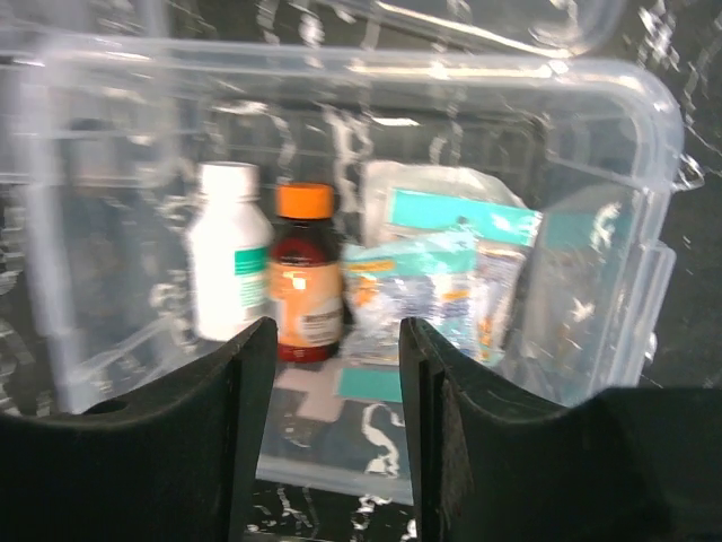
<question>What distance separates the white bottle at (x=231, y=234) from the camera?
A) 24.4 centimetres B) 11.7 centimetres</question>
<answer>A</answer>
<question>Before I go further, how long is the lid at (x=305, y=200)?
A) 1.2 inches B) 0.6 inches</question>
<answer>A</answer>
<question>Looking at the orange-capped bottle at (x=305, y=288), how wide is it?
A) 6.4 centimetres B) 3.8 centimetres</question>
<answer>B</answer>
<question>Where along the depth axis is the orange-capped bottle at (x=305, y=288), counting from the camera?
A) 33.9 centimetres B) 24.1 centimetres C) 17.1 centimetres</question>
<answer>B</answer>
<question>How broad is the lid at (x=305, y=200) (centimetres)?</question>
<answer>1.9 centimetres.</answer>
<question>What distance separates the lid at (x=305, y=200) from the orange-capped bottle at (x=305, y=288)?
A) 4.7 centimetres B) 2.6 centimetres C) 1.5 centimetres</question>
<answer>A</answer>
